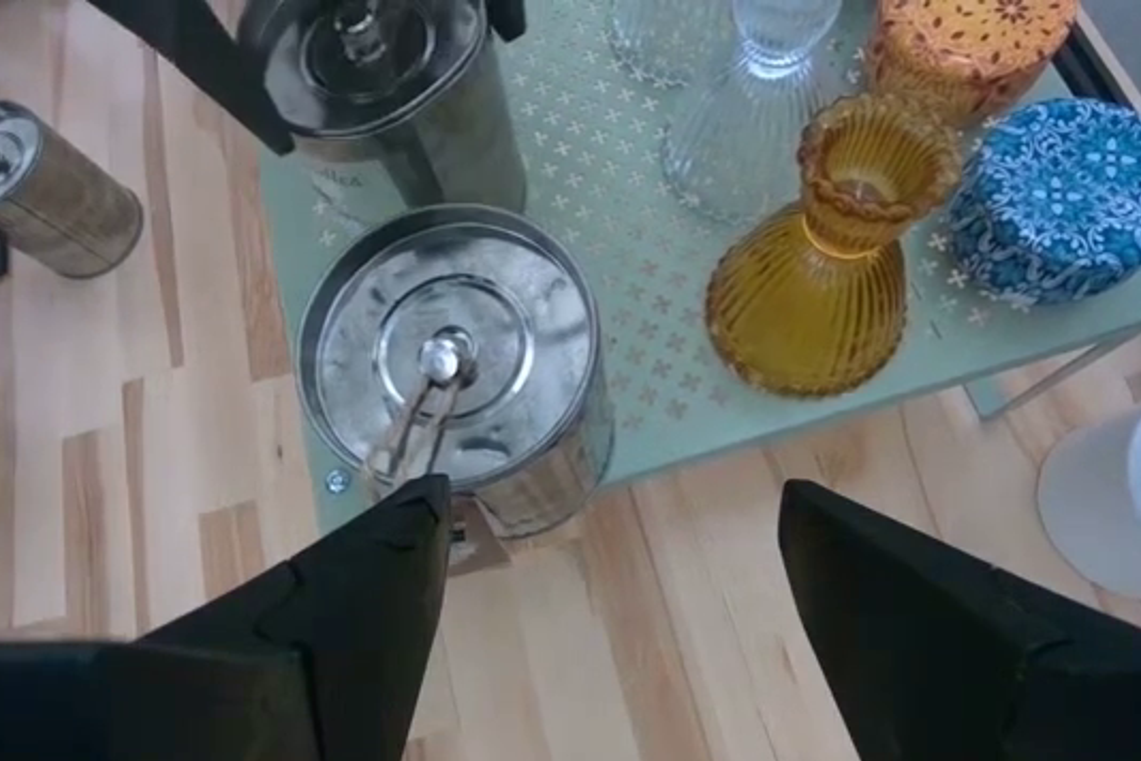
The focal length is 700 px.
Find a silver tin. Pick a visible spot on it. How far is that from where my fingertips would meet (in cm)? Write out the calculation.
Where the fingertips would meet: at (618, 505), depth ≈ 10.9 cm
Silver tin: at (30, 184), depth ≈ 39.7 cm
Forward = object depth − fingertip depth = 39.7 − 10.9 = 28.8 cm
Right of the fingertips ≈ -31.1 cm
Down from the fingertips ≈ -13.5 cm
Distance = √(forward² + right² + down²) = √(28.8² + (-31.1)² + (-13.5)²) = 44.5 cm
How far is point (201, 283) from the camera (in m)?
0.46
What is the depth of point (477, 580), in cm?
38.1
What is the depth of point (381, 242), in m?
0.17
